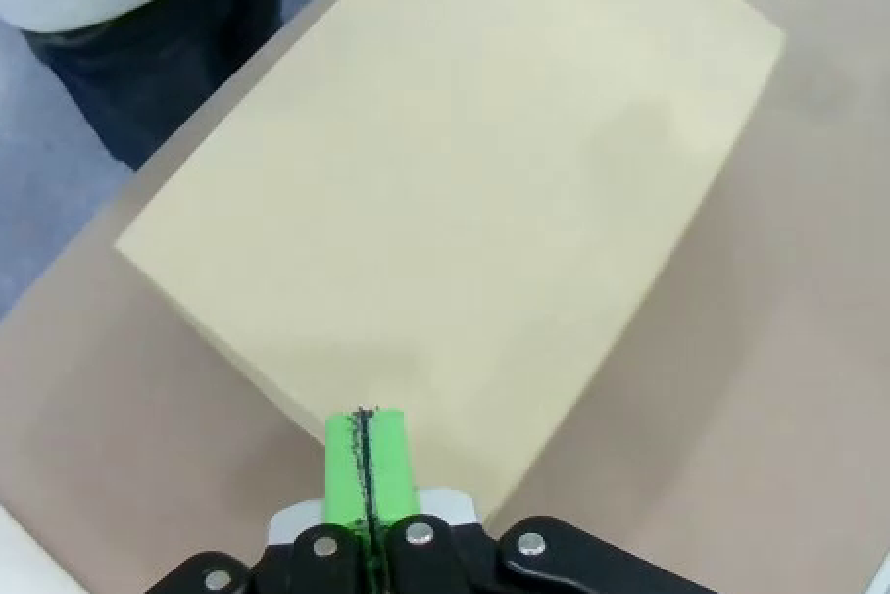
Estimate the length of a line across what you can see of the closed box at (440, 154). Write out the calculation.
Actual size ≈ 21.4 cm
Edge pixels: (290, 47), (642, 299)
Size in pixels = √((642 - 290)² + (299 - 47)²) = 433 px
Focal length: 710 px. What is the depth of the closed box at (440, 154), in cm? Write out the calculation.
Distance from the camera = focal length · actual size / size in pixels = 710 · 21.4 / 433 = 35.1 cm
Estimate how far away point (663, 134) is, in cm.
34.3
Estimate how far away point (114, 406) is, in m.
0.411
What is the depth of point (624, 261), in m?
0.324
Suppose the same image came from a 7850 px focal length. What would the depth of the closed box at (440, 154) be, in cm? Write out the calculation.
Distance from the camera = focal length · actual size / size in pixels = 7850 · 21.4 / 433 = 388.0 cm
